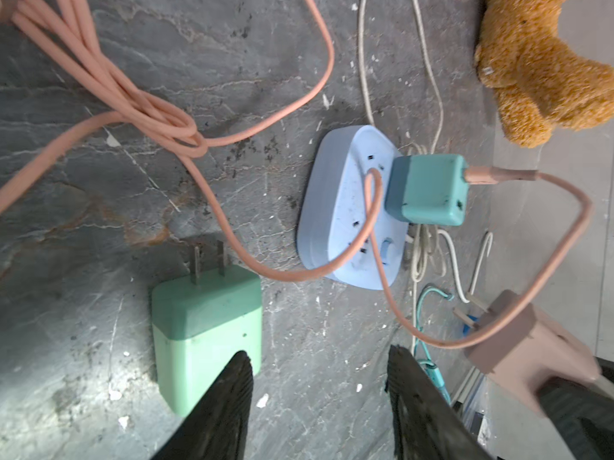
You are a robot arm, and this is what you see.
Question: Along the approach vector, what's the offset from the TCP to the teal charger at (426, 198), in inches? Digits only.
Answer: 4.1

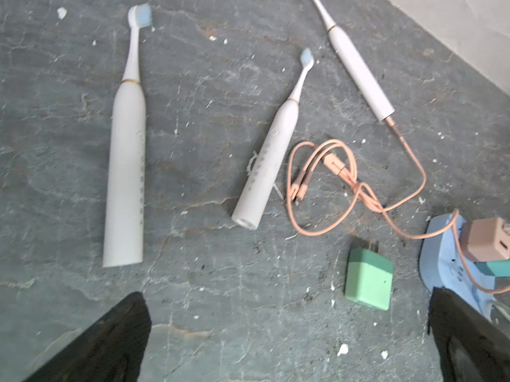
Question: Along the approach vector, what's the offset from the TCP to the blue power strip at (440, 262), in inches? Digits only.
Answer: 6.9

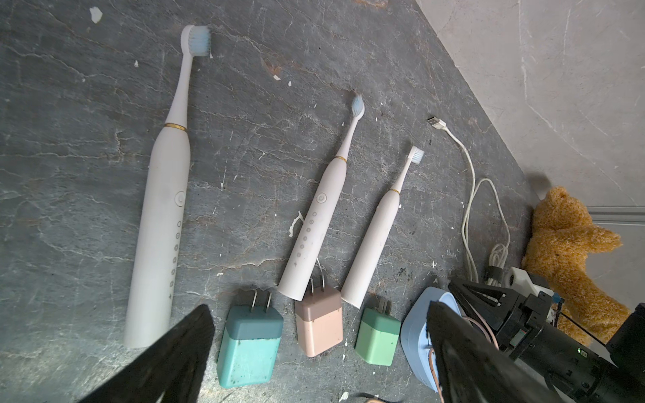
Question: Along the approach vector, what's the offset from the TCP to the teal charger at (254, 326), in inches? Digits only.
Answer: 2.0

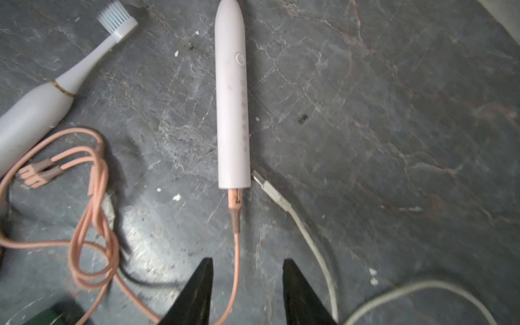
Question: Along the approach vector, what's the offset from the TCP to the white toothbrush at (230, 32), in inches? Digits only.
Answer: 3.7

